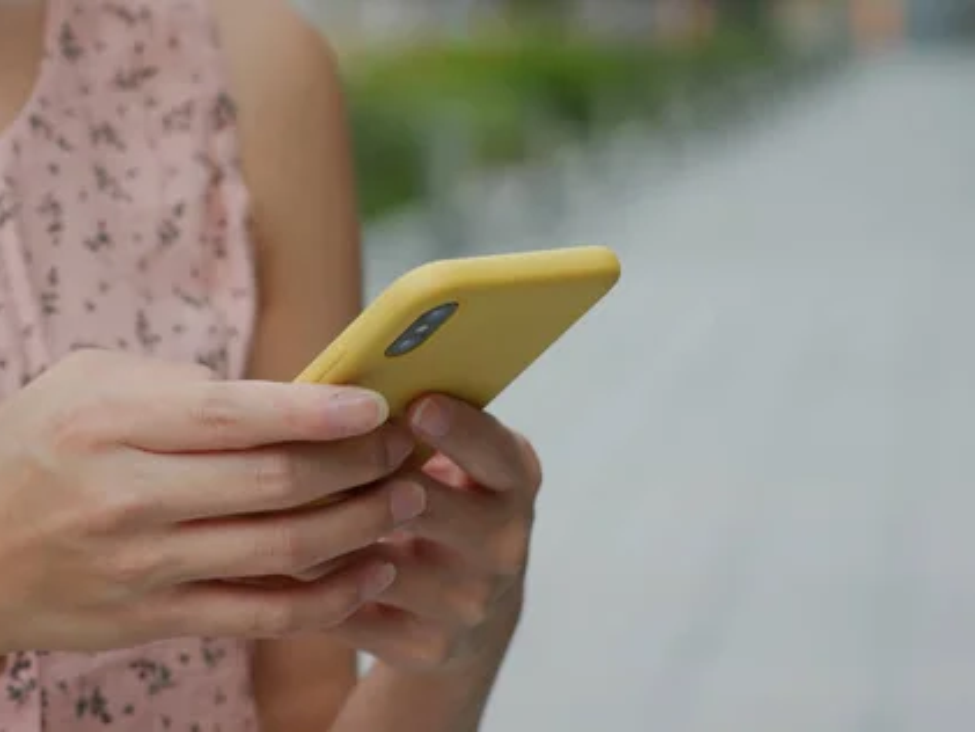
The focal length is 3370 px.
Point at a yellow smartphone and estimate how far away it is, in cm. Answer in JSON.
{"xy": [466, 325], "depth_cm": 94.3}
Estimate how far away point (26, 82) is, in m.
1.164
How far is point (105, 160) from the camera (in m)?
1.170
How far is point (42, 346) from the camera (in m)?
1.119
